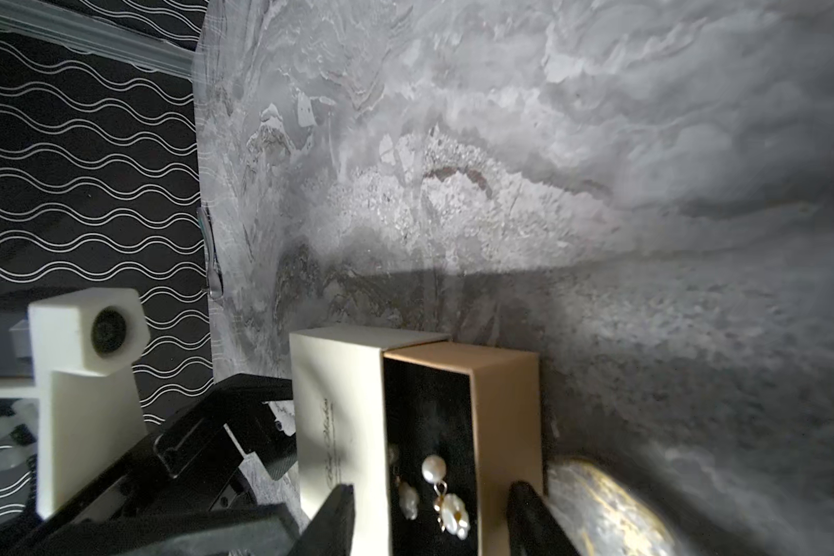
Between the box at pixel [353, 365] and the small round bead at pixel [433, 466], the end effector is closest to the small round bead.
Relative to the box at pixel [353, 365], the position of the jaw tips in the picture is lower.
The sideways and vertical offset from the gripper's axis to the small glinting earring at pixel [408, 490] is 1cm left and 3cm down.
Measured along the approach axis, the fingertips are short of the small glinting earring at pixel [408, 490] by 3cm.
